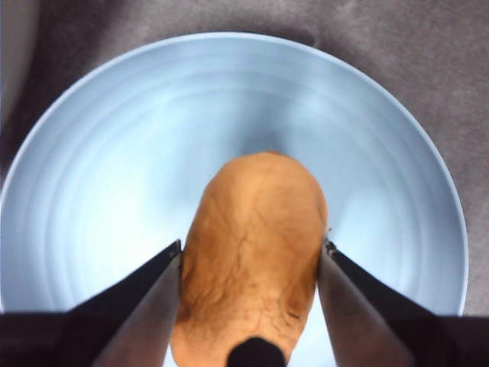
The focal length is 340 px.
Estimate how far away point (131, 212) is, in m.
0.169
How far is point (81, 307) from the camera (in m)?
0.082
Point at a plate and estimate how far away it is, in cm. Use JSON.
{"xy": [111, 172], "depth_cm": 16.4}
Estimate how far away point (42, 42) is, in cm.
15.9
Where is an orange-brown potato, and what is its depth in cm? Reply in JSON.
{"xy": [252, 251], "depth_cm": 10.7}
